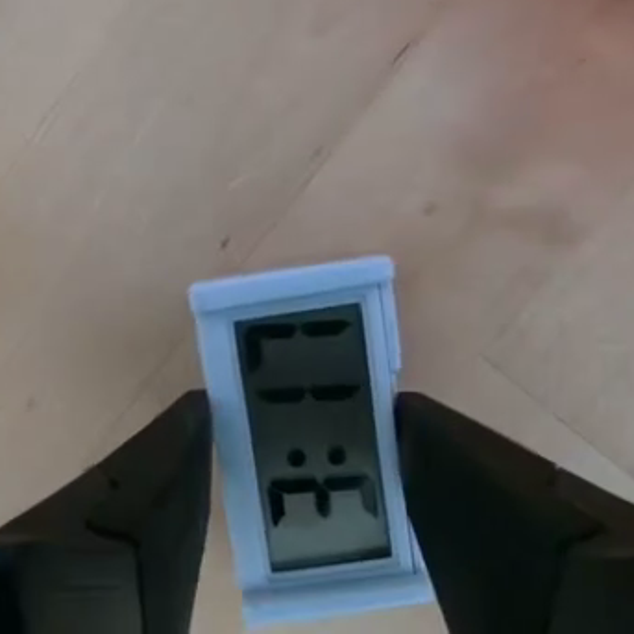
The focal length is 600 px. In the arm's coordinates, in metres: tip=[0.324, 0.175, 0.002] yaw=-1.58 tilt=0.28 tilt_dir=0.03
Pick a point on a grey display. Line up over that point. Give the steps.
Grey display: pixel (318, 438)
Spot straight below the gripper: (302, 413)
Error right in the image ≈ 0.003 m
Error up in the image ≈ -0.004 m
Image right, in the arm's axes = (cos(yaw), sin(yaw)) = (cos(-1.58), sin(-1.58)) = (-0.009, -1.000)
Image up, in the arm's axes = (-sin(yaw), cos(yaw)) = (1.000, -0.009)
Move = error right × image right + error up × image up = 0.003 × (-0.009, -1.000) + (-0.004) × (1.000, -0.009) = (-0.004, -0.003) m
Target = tip + move = (0.324, 0.175) + (-0.004, -0.003) = (0.320, 0.172) m
Length of the move = √((-0.004)² + (-0.003)²) = 0.005 m
Already lined up (within 0.02 m)? 0.005 < 0.02, so yes
